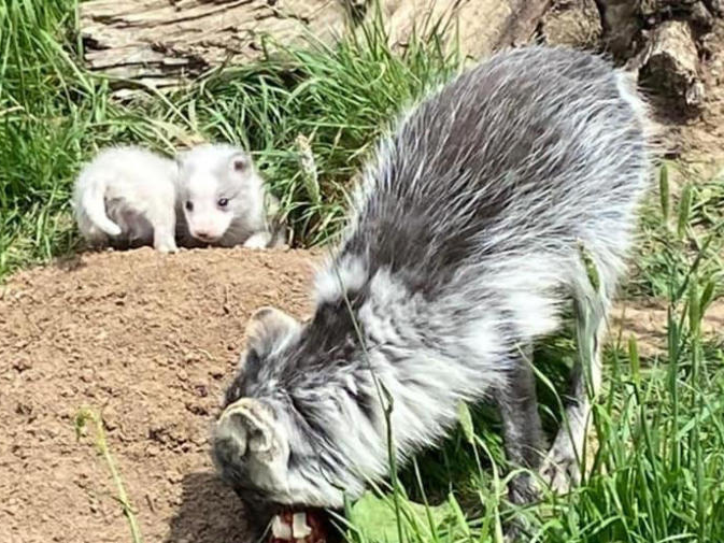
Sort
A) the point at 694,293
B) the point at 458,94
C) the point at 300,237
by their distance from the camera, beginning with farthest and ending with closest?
the point at 300,237
the point at 458,94
the point at 694,293

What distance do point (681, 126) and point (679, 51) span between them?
0.33 m

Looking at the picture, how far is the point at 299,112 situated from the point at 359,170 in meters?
0.45

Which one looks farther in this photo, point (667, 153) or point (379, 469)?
point (667, 153)

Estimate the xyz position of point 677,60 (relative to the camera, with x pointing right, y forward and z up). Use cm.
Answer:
(136, 662, 91)

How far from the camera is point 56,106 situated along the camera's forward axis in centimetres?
641

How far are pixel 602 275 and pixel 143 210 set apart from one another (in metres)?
2.00

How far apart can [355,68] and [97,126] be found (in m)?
1.09

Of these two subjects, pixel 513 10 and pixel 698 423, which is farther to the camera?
pixel 513 10

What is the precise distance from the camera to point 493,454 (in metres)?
4.76

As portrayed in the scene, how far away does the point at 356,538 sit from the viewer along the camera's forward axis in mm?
4131

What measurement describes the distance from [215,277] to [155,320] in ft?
0.96

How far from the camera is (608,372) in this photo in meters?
4.99

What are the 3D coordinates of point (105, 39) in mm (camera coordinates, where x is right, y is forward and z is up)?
(-1065, 6476, 967)

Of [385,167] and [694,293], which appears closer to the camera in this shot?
[694,293]

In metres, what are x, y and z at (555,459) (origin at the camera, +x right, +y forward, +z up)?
(0.59, 4.68, -0.57)

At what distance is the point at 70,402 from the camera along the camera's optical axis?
5.10 meters

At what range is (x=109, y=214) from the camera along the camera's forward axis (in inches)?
237

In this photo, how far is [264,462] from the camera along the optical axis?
13.8ft

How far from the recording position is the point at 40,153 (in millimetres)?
6142

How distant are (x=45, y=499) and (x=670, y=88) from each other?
3.40m

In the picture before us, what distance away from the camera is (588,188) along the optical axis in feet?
16.3

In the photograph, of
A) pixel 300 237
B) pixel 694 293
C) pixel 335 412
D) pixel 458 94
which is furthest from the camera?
pixel 300 237
